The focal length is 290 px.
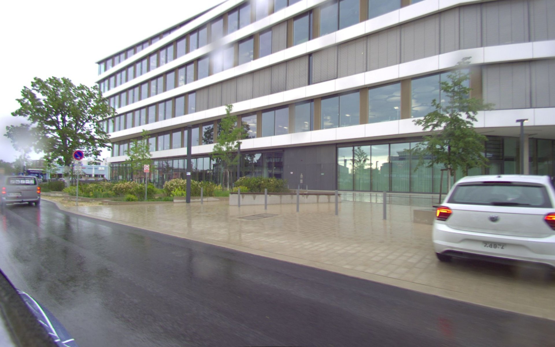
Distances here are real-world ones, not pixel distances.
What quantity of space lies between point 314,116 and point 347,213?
17.8m

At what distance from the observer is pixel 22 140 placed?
32286mm

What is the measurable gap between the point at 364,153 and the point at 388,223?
3105cm

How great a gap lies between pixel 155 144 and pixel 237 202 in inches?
1541

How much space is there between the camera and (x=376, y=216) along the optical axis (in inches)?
411

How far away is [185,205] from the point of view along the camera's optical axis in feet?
57.0

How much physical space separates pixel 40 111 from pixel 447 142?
4348 cm

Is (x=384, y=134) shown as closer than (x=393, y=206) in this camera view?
No

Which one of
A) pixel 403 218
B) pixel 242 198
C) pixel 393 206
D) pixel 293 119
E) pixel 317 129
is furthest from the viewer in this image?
pixel 293 119

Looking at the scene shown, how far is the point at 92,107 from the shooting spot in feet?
119

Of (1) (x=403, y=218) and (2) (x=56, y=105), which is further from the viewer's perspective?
(2) (x=56, y=105)

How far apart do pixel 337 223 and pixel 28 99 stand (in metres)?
39.0

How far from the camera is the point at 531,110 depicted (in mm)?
18198

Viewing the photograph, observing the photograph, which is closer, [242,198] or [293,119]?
[242,198]

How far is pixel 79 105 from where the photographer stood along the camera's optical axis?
3532 cm

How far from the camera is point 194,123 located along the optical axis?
39.5 m

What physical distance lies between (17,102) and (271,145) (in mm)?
31243

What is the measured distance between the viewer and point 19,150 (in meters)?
32.4

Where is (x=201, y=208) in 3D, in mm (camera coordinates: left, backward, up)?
(3901, -15731, -1896)

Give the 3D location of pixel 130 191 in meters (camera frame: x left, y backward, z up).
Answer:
(11.00, -22.30, -1.45)

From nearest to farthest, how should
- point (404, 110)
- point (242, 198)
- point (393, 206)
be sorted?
point (393, 206)
point (242, 198)
point (404, 110)

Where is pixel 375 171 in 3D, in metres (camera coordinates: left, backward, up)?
(-8.89, -25.07, 0.05)

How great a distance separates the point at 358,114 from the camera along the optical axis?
2456 cm
